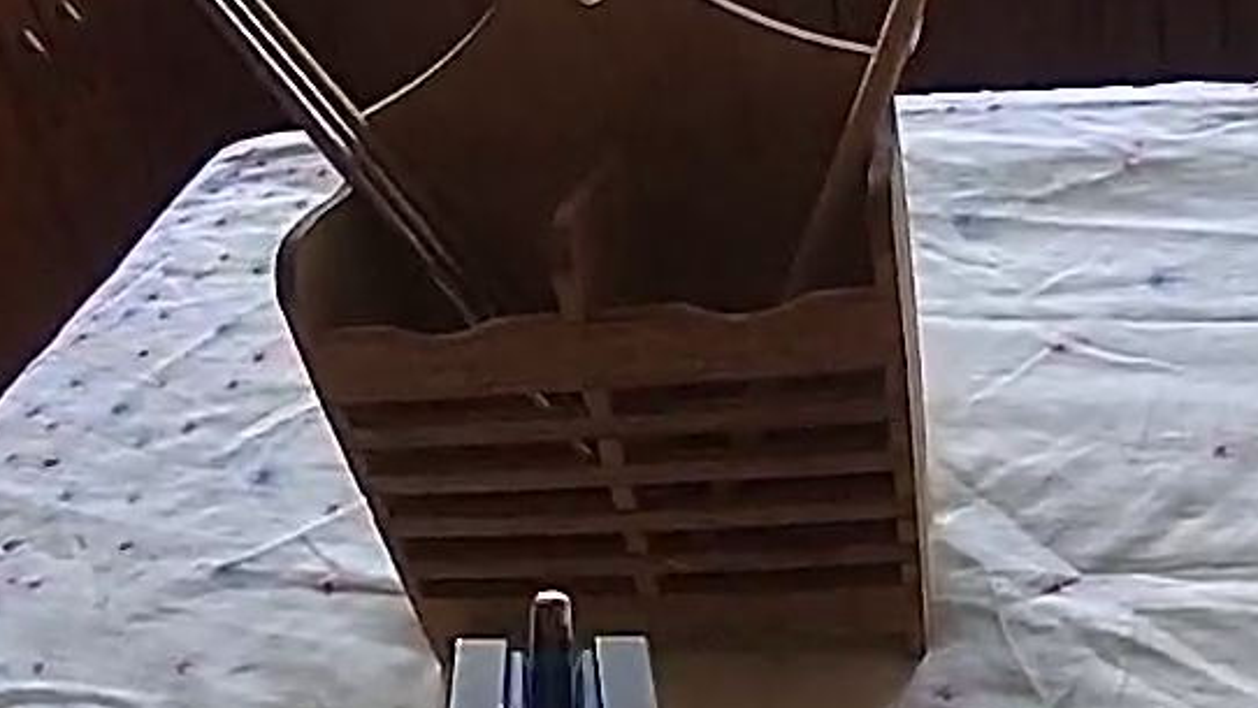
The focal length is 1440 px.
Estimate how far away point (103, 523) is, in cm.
49.6
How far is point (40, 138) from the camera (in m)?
1.40
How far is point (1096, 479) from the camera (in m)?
0.40
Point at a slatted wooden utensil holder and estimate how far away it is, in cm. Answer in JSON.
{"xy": [662, 439], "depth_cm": 34.1}
